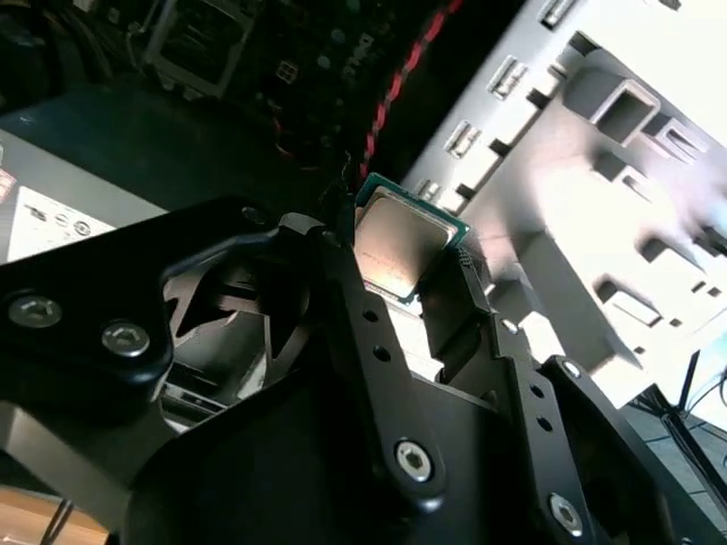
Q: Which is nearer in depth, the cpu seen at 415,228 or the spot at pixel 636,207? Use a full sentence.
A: In this photo, of the cpu seen at 415,228 and the spot at pixel 636,207, the one closer to the camera is the cpu seen at 415,228.
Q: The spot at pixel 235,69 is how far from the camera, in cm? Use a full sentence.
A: The spot at pixel 235,69 lies at roughly 27.0 cm from the camera.
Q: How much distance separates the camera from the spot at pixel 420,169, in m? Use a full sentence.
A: Relative to the camera, the spot at pixel 420,169 sits at a depth of 0.150 m.
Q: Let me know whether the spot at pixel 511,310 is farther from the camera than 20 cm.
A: yes
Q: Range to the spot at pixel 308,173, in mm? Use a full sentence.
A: The z-distance from the camera to the spot at pixel 308,173 is 288 mm.
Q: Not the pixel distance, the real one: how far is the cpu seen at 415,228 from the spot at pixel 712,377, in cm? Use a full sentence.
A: The straight-line distance between the cpu seen at 415,228 and the spot at pixel 712,377 is 169.6 cm.
